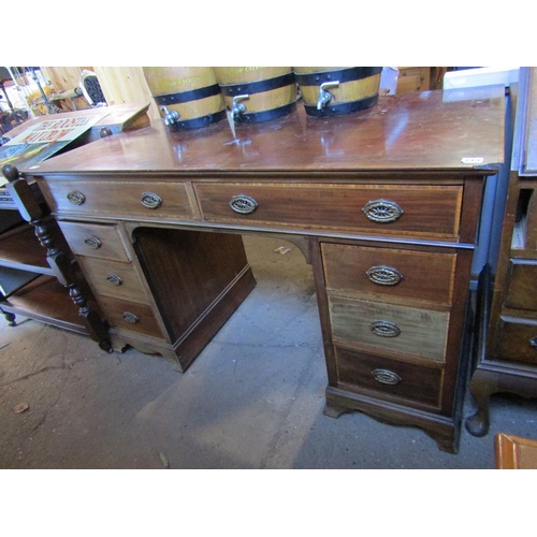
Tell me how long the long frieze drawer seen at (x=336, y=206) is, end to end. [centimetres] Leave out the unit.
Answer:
60.3
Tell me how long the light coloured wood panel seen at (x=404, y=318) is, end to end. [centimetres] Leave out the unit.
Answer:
30.9
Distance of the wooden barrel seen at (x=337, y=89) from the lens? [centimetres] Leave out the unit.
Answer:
129.3
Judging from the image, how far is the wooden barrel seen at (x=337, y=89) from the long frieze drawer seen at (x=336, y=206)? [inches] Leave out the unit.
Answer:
15.1
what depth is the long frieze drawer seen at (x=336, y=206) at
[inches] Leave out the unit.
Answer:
43.9
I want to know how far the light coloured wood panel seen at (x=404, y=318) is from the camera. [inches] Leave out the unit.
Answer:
47.9
